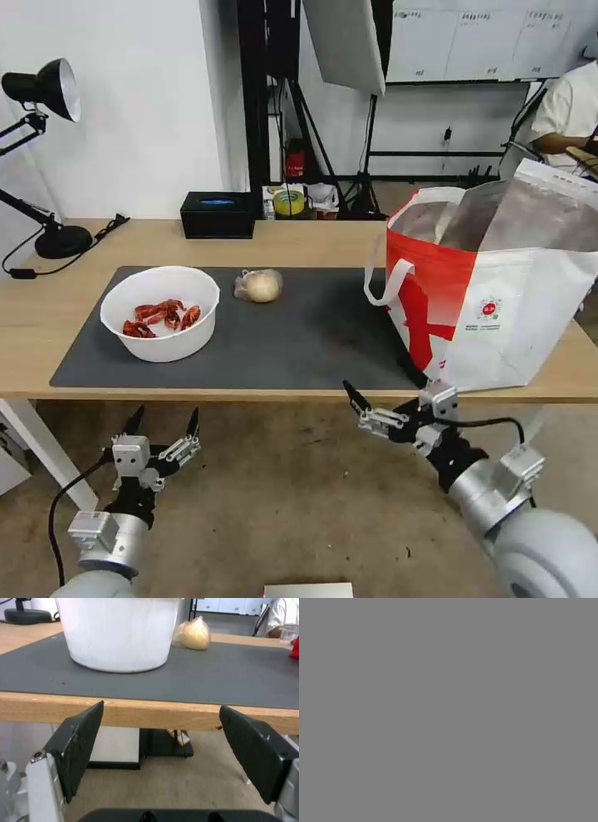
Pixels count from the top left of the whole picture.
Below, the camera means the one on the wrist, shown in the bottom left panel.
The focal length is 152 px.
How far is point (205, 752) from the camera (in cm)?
130.1
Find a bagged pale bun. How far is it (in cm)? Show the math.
Location: (195, 634)
Edges: (179, 641), (209, 630)
Size in pixels = sqrt((209 - 179)^2 + (641 - 630)^2) = 32 px
Real size ≈ 8.3 cm
Distance from the camera = focal length * real size / size in pixels = 152 * 8.3 / 32 = 39.4 cm
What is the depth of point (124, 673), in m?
0.245
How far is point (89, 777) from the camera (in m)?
1.051
